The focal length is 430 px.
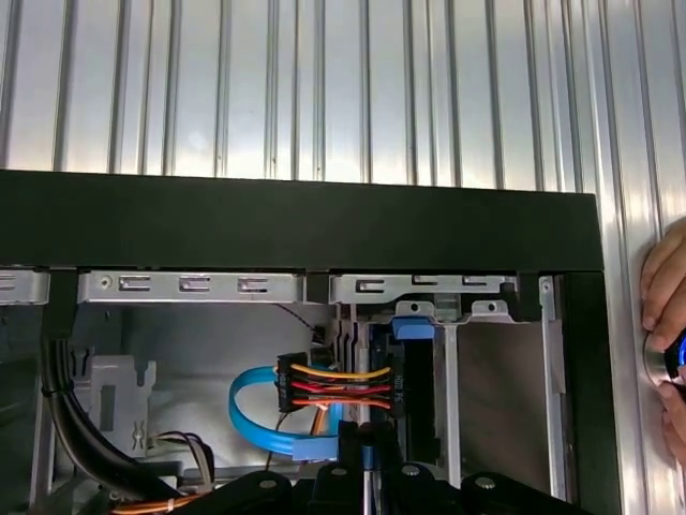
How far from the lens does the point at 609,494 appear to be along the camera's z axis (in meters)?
0.172

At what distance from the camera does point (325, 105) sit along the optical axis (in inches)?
14.20

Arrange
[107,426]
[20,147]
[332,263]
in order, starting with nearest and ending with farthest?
[332,263] < [107,426] < [20,147]

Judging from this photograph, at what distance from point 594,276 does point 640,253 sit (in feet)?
0.850

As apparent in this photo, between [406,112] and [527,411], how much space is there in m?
0.265

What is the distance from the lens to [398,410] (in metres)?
0.176

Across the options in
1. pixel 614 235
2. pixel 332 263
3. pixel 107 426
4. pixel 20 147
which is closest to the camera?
pixel 332 263

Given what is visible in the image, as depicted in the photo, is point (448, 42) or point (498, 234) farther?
point (448, 42)

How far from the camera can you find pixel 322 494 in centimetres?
9.5

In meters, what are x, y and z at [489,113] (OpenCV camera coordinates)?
(0.132, -0.135, 0.382)

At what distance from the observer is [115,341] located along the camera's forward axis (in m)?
0.290

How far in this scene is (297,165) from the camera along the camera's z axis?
0.351m

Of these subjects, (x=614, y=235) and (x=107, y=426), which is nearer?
(x=107, y=426)

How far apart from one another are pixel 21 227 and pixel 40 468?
0.119 m

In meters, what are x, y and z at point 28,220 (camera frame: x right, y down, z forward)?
(-0.115, -0.015, 0.153)

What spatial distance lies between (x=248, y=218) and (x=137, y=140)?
0.227 meters

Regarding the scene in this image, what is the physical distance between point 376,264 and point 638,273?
0.331 meters

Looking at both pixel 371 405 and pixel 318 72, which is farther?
pixel 318 72

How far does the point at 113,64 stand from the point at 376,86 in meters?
0.217

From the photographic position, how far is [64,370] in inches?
7.12

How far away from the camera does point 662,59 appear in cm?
41.2

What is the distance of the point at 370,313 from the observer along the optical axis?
0.653 feet

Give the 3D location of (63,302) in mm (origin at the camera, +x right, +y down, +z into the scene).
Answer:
(-104, 15, 156)
